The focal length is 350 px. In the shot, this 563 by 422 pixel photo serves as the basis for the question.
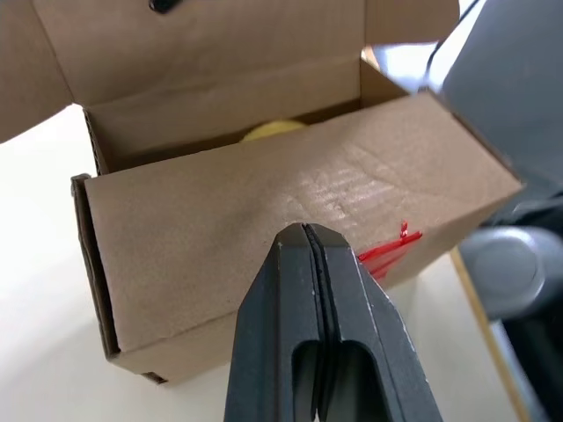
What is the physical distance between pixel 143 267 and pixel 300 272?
6.3cm

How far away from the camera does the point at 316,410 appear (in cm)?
6.6

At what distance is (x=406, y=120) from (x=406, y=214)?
0.185 feet

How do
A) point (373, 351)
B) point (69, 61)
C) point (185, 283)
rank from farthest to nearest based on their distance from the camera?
point (69, 61) → point (185, 283) → point (373, 351)

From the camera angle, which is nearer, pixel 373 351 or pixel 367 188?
pixel 373 351

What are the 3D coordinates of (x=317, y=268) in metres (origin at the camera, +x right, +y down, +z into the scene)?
(0.007, 0.011, 0.070)

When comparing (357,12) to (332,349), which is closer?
(332,349)

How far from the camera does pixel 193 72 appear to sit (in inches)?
6.67

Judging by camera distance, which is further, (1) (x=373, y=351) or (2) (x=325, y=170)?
(2) (x=325, y=170)

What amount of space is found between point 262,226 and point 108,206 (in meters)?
0.054

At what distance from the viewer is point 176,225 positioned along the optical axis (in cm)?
11.7

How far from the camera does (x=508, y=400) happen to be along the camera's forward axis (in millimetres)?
188

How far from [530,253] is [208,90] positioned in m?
0.284

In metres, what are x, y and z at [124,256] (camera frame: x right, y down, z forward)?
(-0.050, 0.014, 0.111)

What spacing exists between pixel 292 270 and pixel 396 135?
0.110 m

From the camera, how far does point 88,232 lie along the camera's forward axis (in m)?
0.115

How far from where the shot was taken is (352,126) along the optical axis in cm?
15.6

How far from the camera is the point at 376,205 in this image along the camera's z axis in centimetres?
12.7

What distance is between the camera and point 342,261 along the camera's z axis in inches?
2.77

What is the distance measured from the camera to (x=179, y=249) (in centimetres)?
11.2

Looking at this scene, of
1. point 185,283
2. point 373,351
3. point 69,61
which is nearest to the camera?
point 373,351

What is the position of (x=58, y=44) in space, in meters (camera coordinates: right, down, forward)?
(-0.091, -0.069, 0.140)

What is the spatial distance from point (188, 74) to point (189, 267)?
0.346ft
